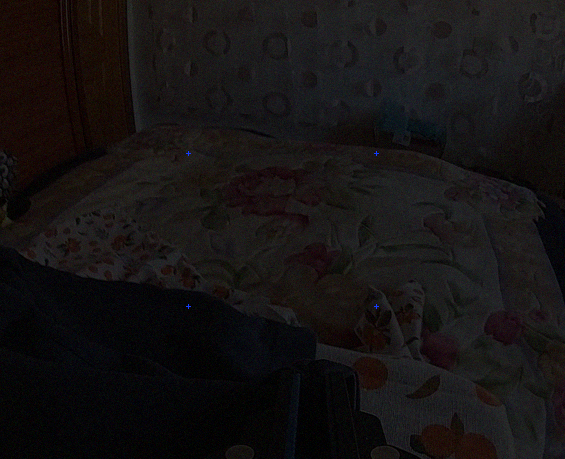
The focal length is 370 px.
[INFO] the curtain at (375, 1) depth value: 140 centimetres.
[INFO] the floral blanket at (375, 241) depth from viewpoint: 73 centimetres.
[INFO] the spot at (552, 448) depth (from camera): 34 centimetres.
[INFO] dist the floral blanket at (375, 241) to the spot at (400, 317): 26 centimetres.
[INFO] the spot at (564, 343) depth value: 49 centimetres.
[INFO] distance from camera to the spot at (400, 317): 49 centimetres.
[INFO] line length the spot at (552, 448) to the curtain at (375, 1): 170 centimetres.
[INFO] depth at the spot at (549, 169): 146 centimetres.
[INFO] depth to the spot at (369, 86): 164 centimetres.
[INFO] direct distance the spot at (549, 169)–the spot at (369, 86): 96 centimetres.
